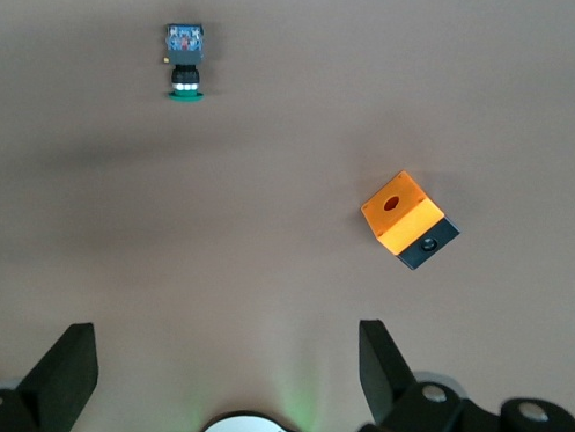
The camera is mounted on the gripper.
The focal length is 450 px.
> Is the breadth of the orange block seen at (399, 213) smaller than 4 cm? Reply YES or NO.
NO
